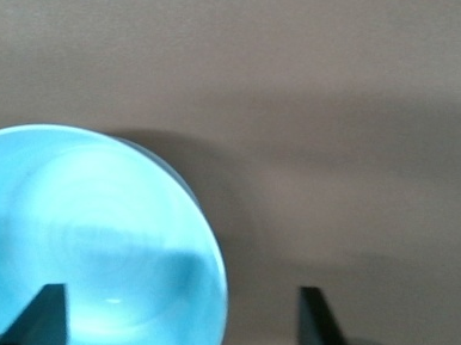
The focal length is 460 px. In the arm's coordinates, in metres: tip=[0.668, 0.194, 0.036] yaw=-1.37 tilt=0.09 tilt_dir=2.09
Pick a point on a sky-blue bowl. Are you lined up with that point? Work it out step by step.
Sky-blue bowl: at (59, 239)
Spot straight below the gripper: (195, 271)
Gap right in the image ≈ -0.059 m
Gap up in the image ≈ 0.011 m
Image right, in the arm's axes = (cos(yaw), sin(yaw)) = (cos(-1.37), sin(-1.37)) = (0.199, -0.980)
Image up, in the arm's axes = (-sin(yaw), cos(yaw)) = (0.980, 0.199)
Move = gap right × image right + gap up × image up = -0.059 × (0.199, -0.980) + 0.011 × (0.980, 0.199) = (-0.001, 0.060) m
Goal = tip + move = (0.668, 0.194) + (-0.001, 0.060) = (0.667, 0.254) m
Distance to move = √((-0.001)² + 0.060²) = 0.060 m
Lined up (within 0.02 m)? 0.060 ≥ 0.02, so no
